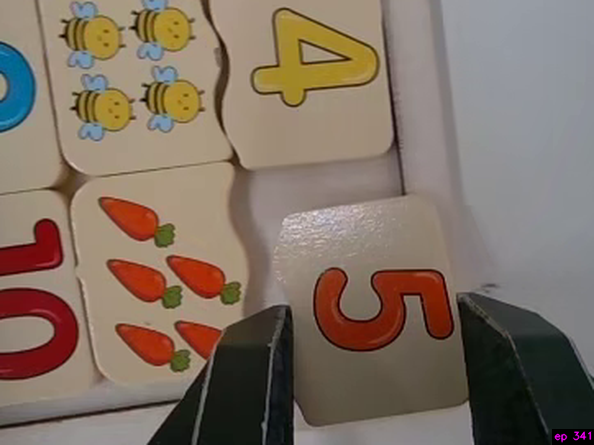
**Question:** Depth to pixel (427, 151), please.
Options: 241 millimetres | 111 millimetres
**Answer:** 111 millimetres

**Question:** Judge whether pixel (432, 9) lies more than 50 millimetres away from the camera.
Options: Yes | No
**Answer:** Yes

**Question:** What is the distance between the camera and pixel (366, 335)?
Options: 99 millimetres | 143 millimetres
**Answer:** 99 millimetres

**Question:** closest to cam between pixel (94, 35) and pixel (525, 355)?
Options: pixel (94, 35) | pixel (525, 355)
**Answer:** pixel (525, 355)

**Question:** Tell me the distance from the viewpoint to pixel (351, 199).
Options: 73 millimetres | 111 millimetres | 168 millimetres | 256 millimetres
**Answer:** 111 millimetres

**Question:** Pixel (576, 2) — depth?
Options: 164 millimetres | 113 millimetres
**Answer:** 113 millimetres

